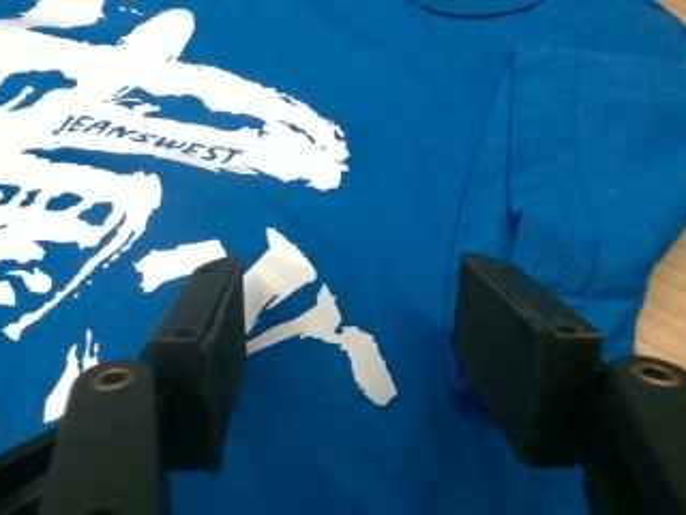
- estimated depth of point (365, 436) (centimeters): 9.7
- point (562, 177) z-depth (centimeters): 13.1
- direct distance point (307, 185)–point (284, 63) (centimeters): 5.6
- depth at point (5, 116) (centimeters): 13.9
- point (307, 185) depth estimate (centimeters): 13.1
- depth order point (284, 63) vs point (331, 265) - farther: point (284, 63)
